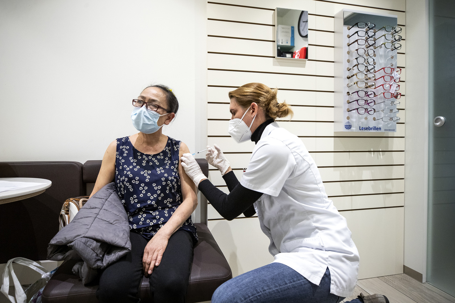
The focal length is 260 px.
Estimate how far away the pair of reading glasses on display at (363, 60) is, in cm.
242.4
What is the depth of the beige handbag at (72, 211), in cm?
159.5
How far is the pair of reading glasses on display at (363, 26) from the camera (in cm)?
240.8
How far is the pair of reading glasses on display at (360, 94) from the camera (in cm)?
244.5
